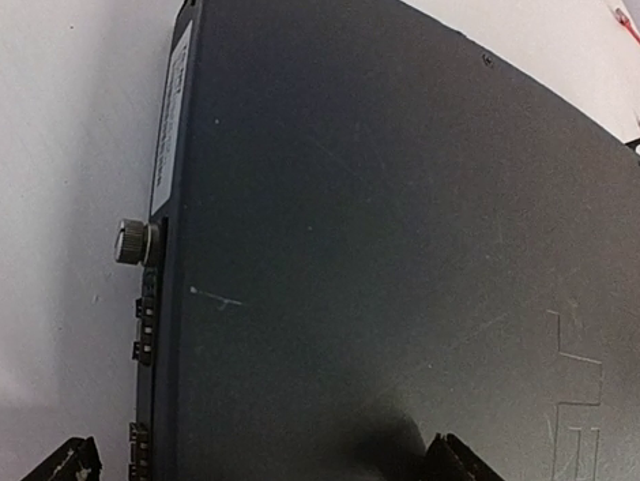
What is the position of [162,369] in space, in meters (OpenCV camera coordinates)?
(-0.028, 0.024, 0.078)

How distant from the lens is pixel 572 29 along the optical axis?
1.072ft

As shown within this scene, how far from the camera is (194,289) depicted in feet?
0.262

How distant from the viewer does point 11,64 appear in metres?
0.105

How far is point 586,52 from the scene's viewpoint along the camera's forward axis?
1.089 ft

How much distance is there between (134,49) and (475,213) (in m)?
0.112

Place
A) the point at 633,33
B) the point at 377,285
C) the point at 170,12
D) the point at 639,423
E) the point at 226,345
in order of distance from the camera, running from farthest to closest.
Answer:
the point at 633,33 → the point at 639,423 → the point at 170,12 → the point at 377,285 → the point at 226,345

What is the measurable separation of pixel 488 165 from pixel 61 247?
0.401 feet

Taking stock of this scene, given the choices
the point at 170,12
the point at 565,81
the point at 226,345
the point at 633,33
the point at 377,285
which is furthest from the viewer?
the point at 633,33

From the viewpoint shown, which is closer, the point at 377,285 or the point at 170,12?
the point at 377,285

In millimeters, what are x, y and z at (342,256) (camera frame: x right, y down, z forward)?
(5, 3, 98)

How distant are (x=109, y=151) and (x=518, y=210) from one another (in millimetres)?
123

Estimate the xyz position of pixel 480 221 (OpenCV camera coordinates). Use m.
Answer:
(0.045, -0.005, 0.125)

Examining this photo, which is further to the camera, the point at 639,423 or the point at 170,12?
the point at 639,423

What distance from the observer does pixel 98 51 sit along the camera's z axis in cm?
12.0

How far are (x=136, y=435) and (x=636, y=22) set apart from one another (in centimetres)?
74.2

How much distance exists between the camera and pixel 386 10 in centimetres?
12.3

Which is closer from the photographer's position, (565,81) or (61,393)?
(61,393)

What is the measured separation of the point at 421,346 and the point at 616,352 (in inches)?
4.88

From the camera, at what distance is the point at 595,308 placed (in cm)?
16.0

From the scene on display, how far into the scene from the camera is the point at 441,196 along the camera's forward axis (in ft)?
0.387

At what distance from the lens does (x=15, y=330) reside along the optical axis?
97mm

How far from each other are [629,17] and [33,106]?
696 millimetres
